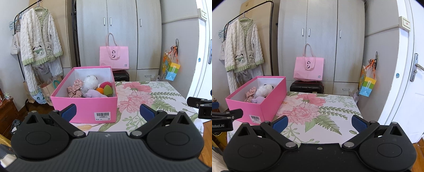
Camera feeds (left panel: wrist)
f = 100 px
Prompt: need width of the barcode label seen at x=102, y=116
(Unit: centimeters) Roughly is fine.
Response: My estimate is 5 cm.

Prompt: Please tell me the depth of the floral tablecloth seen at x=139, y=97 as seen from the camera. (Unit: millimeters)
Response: It's roughly 446 mm from the lens.

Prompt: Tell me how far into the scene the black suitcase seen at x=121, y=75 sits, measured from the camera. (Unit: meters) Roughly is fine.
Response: 1.04 m, roughly.

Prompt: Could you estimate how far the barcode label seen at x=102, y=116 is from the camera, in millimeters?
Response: Approximately 299 mm.

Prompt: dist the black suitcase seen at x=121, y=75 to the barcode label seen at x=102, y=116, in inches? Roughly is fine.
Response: It comes to 31 in.

